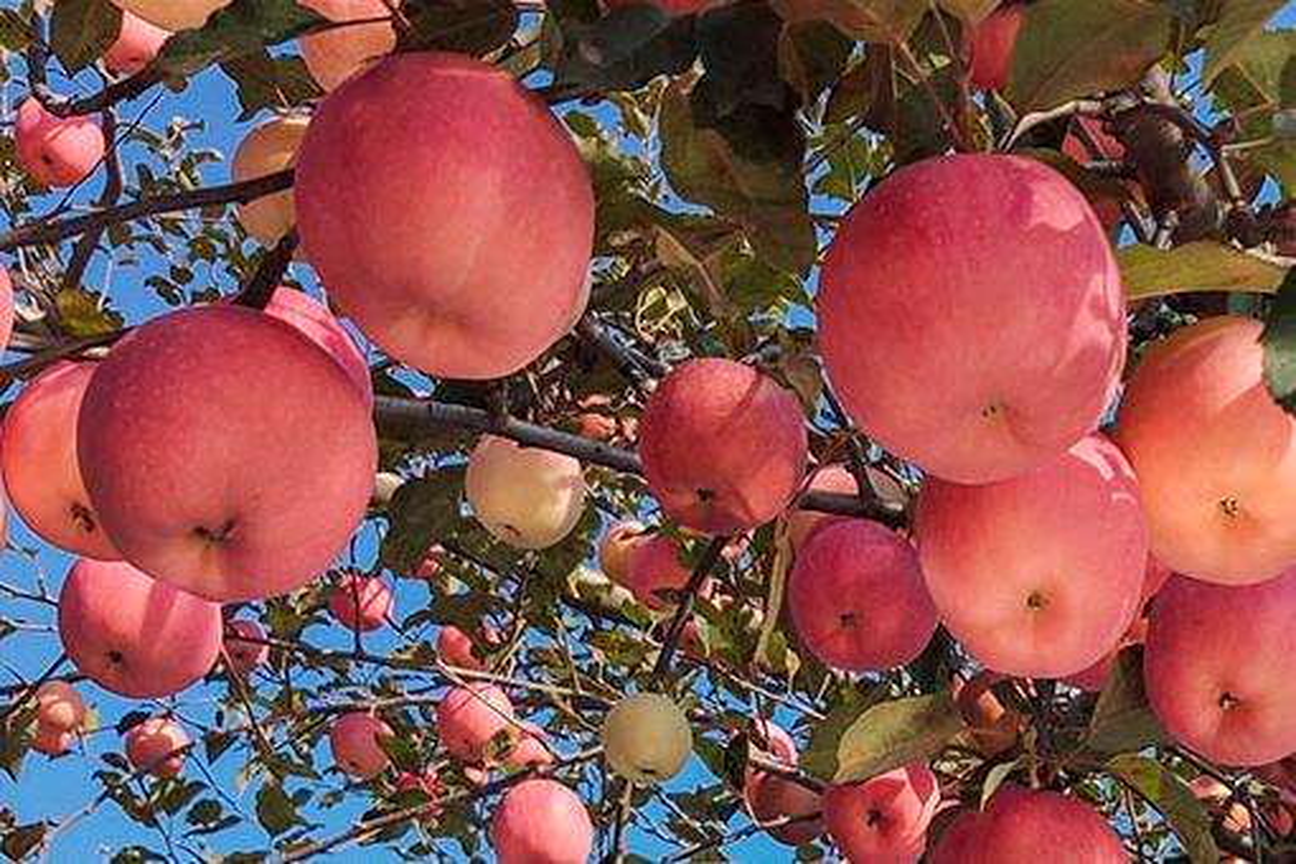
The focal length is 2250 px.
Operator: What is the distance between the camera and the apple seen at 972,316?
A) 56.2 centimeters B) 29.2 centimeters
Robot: A
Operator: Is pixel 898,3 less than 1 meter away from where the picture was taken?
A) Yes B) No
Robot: A
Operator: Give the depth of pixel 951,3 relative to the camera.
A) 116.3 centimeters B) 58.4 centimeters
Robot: B
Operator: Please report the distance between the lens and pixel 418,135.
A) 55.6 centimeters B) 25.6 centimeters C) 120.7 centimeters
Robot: A
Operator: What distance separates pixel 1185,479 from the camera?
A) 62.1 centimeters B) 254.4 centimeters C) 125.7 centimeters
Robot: A
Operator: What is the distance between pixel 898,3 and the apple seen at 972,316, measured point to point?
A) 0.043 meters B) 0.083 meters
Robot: B
